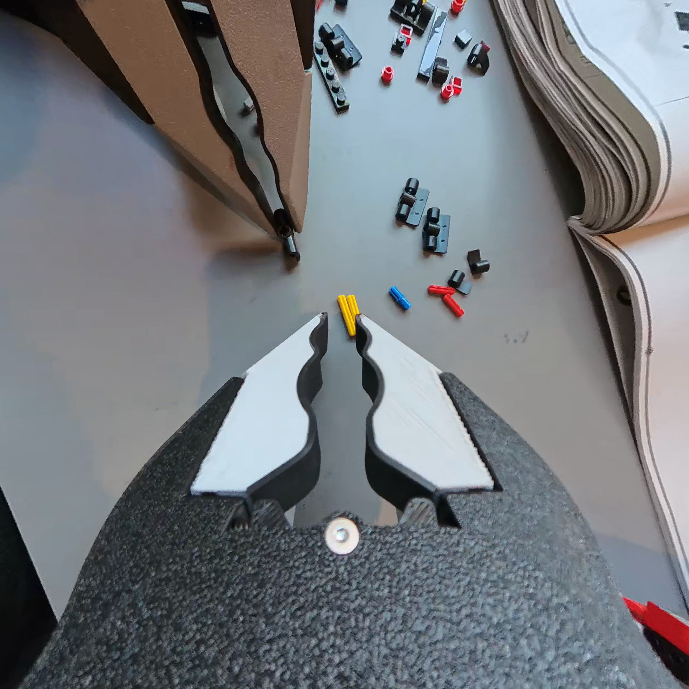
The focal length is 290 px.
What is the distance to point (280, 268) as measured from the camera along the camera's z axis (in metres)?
0.164

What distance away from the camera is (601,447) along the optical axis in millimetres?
185

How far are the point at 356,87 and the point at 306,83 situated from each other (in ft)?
0.305

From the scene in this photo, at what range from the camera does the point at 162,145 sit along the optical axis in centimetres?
15.9

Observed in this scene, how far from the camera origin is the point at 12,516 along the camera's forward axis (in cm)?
14.0

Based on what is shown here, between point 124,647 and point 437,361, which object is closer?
point 124,647

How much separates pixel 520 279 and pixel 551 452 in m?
0.109

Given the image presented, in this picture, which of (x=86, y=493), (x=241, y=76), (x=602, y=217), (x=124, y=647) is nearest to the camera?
(x=124, y=647)

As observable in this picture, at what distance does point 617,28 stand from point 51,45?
29.9cm

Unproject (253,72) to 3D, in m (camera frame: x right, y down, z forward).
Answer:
(-0.032, -0.096, 0.104)

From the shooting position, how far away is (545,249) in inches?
7.46

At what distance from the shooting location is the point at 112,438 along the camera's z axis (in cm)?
14.5

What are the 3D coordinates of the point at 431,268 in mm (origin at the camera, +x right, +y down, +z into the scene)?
(53, -46, 177)

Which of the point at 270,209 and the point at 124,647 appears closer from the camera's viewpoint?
the point at 124,647

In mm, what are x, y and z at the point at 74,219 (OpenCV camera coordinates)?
(-137, -63, 150)

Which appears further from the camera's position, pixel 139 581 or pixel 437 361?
pixel 437 361

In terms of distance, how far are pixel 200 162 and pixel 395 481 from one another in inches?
5.50

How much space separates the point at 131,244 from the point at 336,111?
0.138 m

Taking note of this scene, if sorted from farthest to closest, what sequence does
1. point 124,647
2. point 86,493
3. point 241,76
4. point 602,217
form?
point 602,217, point 86,493, point 241,76, point 124,647

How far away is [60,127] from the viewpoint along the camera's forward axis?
15.2cm

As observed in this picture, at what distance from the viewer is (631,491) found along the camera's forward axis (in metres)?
0.186

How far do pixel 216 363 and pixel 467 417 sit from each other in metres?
0.126

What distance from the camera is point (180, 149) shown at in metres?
0.119
